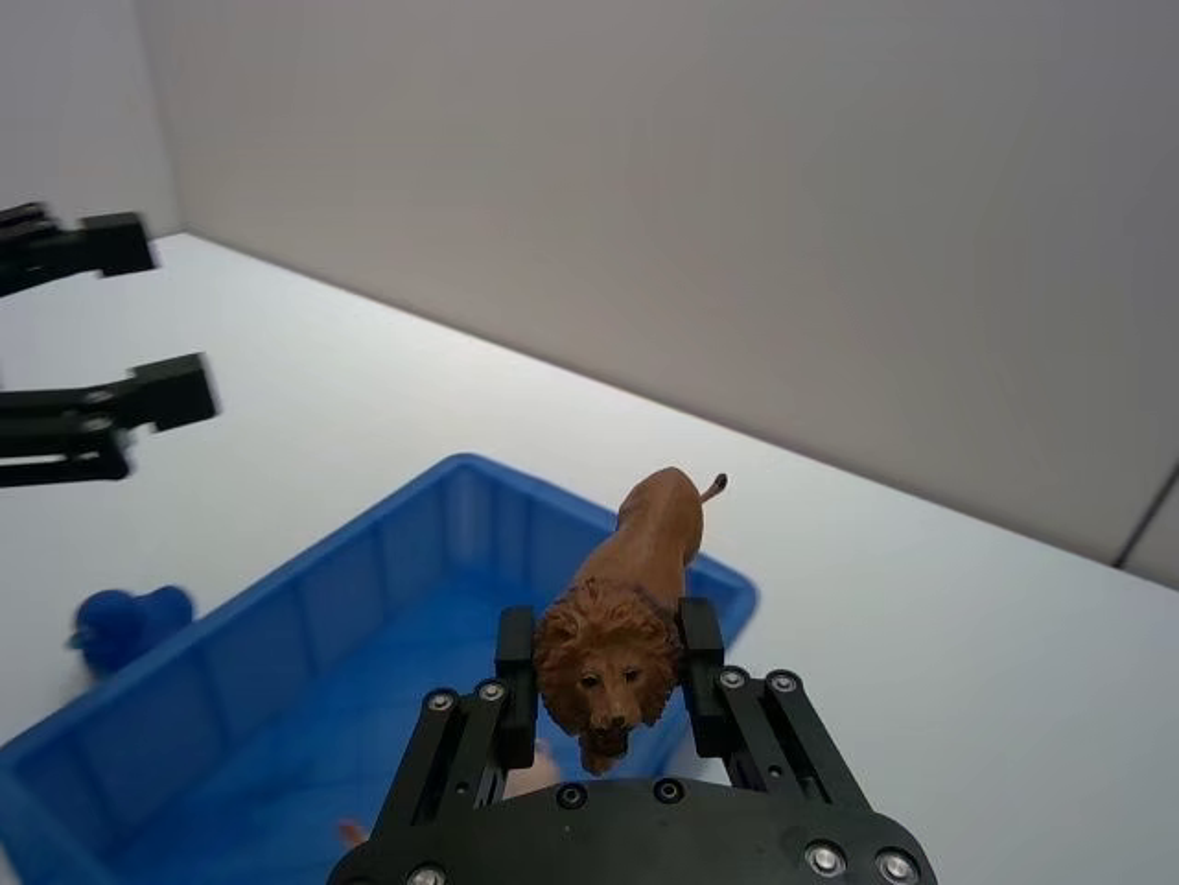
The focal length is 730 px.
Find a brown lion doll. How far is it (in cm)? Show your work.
Pixel: (640, 554)
Endpoints: (559, 600), (674, 628)
Span in the image = √((674 − 559)² + (628 − 600)²) = 118 px
True span ≈ 2.6 cm
Distance from the camera = focal length × true span ÷ span in the image = 730 × 2.6 ÷ 118 = 16.1 cm
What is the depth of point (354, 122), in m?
0.643
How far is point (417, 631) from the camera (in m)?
0.373
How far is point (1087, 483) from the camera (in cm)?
46.4
